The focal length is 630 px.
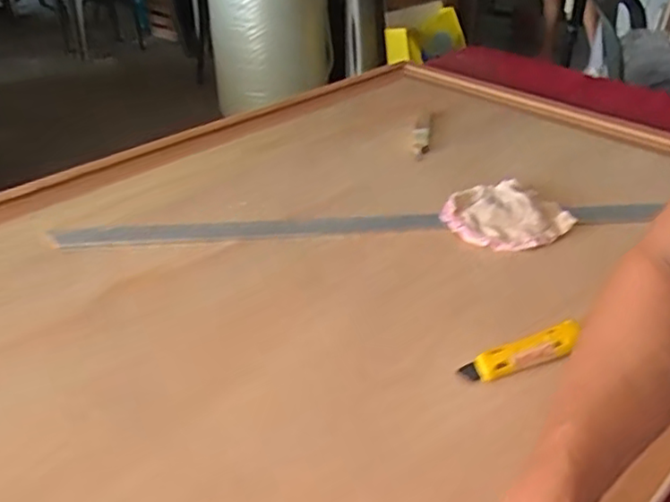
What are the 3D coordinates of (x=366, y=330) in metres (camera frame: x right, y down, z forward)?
(0.035, 0.088, 0.705)

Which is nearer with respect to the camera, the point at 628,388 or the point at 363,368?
the point at 628,388

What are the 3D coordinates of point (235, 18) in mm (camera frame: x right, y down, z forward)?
(-422, -982, 2678)

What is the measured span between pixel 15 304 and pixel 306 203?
1.342 ft

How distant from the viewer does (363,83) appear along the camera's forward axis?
130.8 cm

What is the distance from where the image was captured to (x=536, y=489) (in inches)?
13.11

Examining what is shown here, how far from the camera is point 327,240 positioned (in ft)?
2.763

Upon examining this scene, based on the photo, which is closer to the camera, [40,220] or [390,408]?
[390,408]

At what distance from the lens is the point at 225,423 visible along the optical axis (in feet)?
1.983

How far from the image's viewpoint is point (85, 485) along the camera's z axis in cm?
55.2

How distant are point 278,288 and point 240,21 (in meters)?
2.215

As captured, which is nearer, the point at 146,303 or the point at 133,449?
the point at 133,449

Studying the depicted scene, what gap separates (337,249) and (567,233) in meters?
0.305

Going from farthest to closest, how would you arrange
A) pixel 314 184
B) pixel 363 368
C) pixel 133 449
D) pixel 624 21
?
pixel 624 21 → pixel 314 184 → pixel 363 368 → pixel 133 449

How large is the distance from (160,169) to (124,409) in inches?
19.42

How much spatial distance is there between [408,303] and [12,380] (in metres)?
0.433

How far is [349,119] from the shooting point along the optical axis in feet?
3.867

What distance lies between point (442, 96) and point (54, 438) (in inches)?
36.20

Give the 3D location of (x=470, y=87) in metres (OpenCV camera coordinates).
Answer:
(0.272, -0.328, 1.272)

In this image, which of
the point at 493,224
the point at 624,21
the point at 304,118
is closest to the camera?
the point at 493,224

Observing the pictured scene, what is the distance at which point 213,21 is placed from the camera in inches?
105.37

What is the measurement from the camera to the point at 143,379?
2.139ft

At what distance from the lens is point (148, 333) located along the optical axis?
0.704 meters
